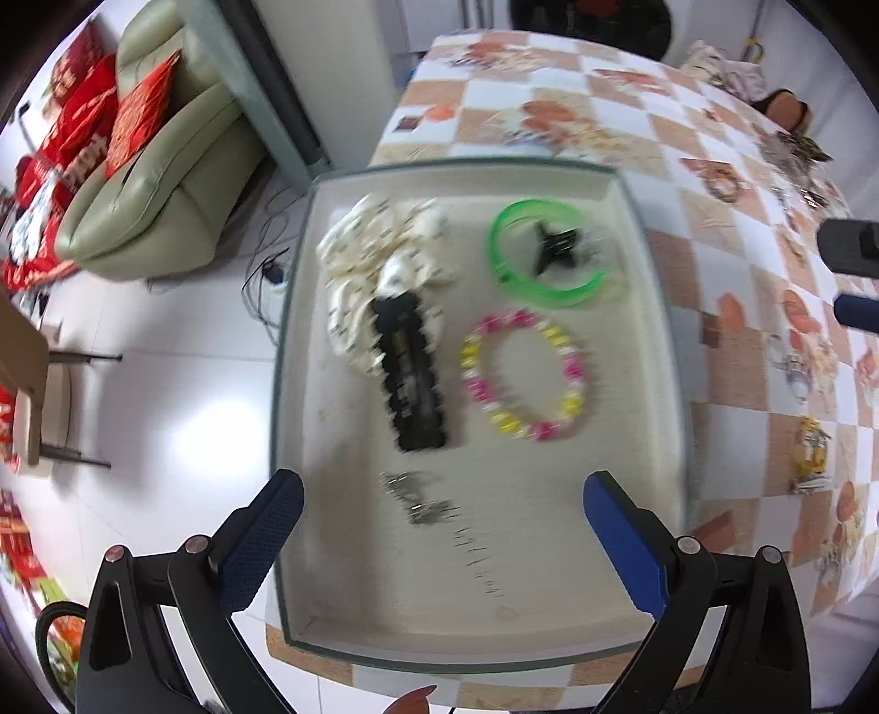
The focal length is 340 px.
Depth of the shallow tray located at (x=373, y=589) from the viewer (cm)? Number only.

16.0

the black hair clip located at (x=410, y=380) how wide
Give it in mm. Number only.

26

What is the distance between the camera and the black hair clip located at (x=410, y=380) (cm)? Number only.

17.4

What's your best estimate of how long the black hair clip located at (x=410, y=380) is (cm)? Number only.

7.9

